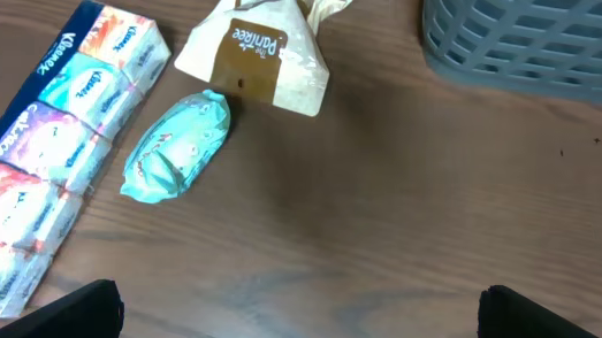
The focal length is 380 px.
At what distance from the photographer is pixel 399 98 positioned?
1.207 ft

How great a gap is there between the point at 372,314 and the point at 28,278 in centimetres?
28.2

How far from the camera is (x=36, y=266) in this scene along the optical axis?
301 mm

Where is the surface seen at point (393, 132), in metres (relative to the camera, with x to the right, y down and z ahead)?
(0.088, -0.035, 0.358)

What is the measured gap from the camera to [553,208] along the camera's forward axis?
339 mm

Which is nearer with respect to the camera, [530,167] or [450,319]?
[450,319]

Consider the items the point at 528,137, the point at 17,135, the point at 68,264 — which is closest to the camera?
the point at 17,135

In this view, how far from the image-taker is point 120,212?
333 mm

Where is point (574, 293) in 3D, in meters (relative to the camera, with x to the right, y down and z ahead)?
(0.236, 0.108, 0.318)

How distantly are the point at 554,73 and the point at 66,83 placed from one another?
15.95 inches

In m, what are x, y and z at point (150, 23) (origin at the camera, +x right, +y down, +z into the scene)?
(-0.133, -0.129, 0.329)

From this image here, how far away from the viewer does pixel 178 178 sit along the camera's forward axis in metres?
0.31

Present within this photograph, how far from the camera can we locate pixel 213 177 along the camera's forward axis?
1.125 ft

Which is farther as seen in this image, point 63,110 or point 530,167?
point 530,167

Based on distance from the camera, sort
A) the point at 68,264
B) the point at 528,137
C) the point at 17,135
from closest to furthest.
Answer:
the point at 17,135 < the point at 68,264 < the point at 528,137

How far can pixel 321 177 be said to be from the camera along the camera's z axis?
1.129 ft

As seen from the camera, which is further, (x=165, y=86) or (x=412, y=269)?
(x=165, y=86)

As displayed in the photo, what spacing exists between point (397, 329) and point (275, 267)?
4.48 inches

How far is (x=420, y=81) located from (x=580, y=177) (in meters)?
0.17

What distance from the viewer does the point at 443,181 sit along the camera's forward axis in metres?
0.34

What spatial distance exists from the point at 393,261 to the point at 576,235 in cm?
16.9

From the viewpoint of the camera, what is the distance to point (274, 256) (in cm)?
32.4

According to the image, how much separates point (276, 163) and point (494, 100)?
0.22 m
